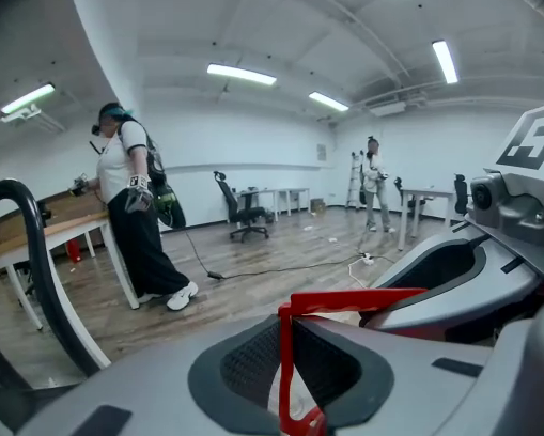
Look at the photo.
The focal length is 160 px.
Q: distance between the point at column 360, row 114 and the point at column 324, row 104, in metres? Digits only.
1.3
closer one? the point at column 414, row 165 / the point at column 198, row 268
point at column 198, row 268
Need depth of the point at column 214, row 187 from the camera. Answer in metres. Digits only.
3.9
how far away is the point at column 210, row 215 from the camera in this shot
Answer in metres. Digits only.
4.0
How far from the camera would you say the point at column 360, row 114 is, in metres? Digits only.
4.3
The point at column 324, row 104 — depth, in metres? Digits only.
4.1
